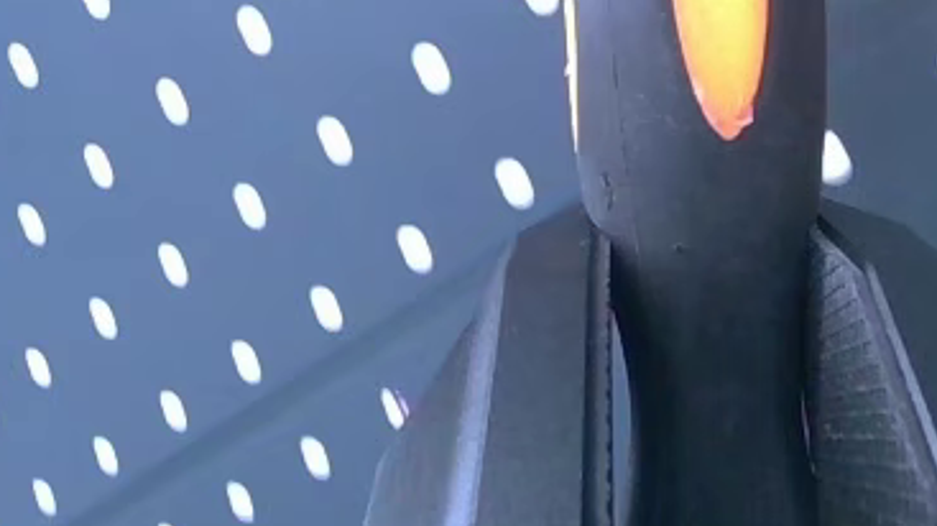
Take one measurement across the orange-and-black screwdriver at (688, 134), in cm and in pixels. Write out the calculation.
True size ≈ 2.1 cm
Endpoints: (575, 137), (823, 132)
Size in the image = √((823 - 575)² + (137 - 132)²) = 248 px
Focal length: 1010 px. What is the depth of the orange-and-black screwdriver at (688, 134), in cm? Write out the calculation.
Distance = focal length · true size / size in the image = 1010 · 2.1 / 248 = 8.6 cm
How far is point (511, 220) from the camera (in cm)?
17.2
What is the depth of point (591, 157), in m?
0.085
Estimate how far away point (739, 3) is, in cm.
8.1
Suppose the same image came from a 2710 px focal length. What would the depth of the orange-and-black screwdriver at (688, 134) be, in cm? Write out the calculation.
Distance = focal length · true size / size in the image = 2710 · 2.1 / 248 = 22.9 cm
